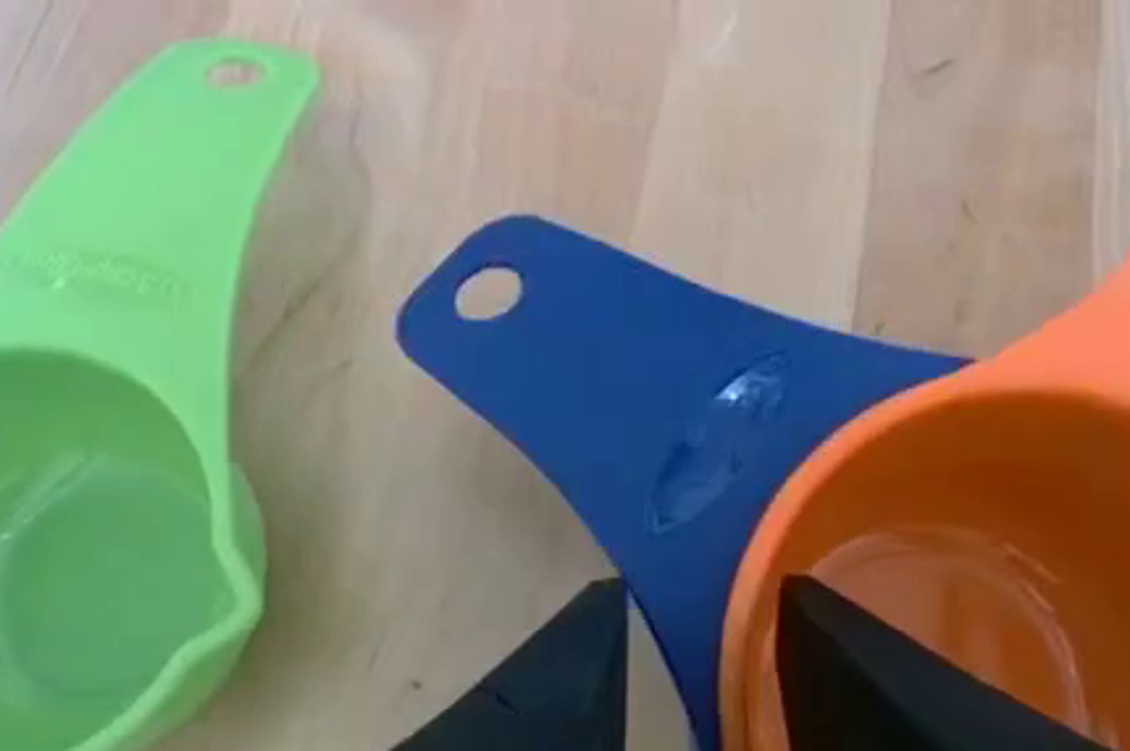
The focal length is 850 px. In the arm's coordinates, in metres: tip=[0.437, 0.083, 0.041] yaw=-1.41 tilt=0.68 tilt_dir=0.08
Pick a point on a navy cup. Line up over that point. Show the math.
Navy cup: pixel (650, 395)
Spot straight below the gripper: (708, 629)
Offset right in the picture ≈ -0.008 m
Offset up in the picture ≈ 0.030 m
Picture right, in the arm's axes = (cos(yaw), sin(yaw)) = (cos(-1.41), sin(-1.41)) = (0.160, -0.987)
Picture up, in the arm's axes = (-sin(yaw), cos(yaw)) = (0.987, 0.160)
Move = offset right · picture right + offset up · picture up = -0.008 · (0.160, -0.987) + 0.030 · (0.987, 0.160) = (0.028, 0.013) m
Goal = tip + move = (0.437, 0.083) + (0.028, 0.013) = (0.465, 0.096) m
Length of the move = √(0.028² + 0.013²) = 0.031 m
Lined up before the move (within 0.02 m)? 0.031 ≥ 0.02, so no
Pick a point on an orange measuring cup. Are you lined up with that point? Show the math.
Orange measuring cup: pixel (1097, 605)
Spot straight below the gripper: (708, 629)
Offset right in the picture ≈ 0.063 m
Offset up in the picture ≈ 0.007 m
Picture right, in the arm's axes = (cos(yaw), sin(yaw)) = (cos(-1.41), sin(-1.41)) = (0.160, -0.987)
Picture up, in the arm's axes = (-sin(yaw), cos(yaw)) = (0.987, 0.160)
Move = offset right · picture right + offset up · picture up = 0.063 · (0.160, -0.987) + 0.007 · (0.987, 0.160) = (0.017, -0.061) m
Goal = tip + move = (0.437, 0.083) + (0.017, -0.061) = (0.454, 0.022) m
Length of the move = √(0.017² + (-0.061)²) = 0.063 m
Lined up (within 0.02 m)? 0.063 ≥ 0.02, so no
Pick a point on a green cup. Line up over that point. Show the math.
Green cup: pixel (22, 555)
Spot straight below the gripper: (708, 629)
Offset right in the picture ≈ -0.110 m
Offset up in the picture ≈ 0.017 m
Picture right, in the arm's axes = (cos(yaw), sin(yaw)) = (cos(-1.41), sin(-1.41)) = (0.160, -0.987)
Picture up, in the arm's axes = (-sin(yaw), cos(yaw)) = (0.987, 0.160)
Move = offset right · picture right + offset up · picture up = -0.110 · (0.160, -0.987) + 0.017 · (0.987, 0.160) = (-0.001, 0.111) m
Goal = tip + move = (0.437, 0.083) + (-0.001, 0.111) = (0.436, 0.194) m
Length of the move = √((-0.001)² + 0.111²) = 0.111 m
Lined up before the move (within 0.02 m)? 0.111 ≥ 0.02, so no
